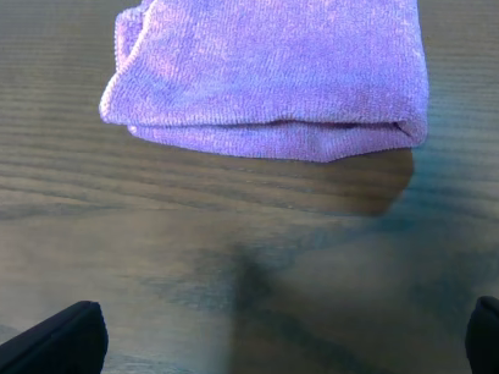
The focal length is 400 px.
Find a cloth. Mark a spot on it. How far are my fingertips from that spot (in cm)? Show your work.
Where the fingertips would meet: pixel (274, 318), depth ~ 9.5 cm
Cloth: pixel (271, 69), depth ~ 18.2 cm
Forward = object depth - fingertip depth = 18.2 - 9.5 = 8.7 cm
Right of the fingertips ~ -0.2 cm
Down from the fingertips ~ -8.4 cm
Straight-line distance = sqrt(forward**2 + right**2 + down**2) = sqrt(8.7**2 + (-0.2)**2 + (-8.4)**2) = 12.1 cm
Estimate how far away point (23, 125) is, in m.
0.23
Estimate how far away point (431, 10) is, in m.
0.23
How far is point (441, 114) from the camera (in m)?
0.20
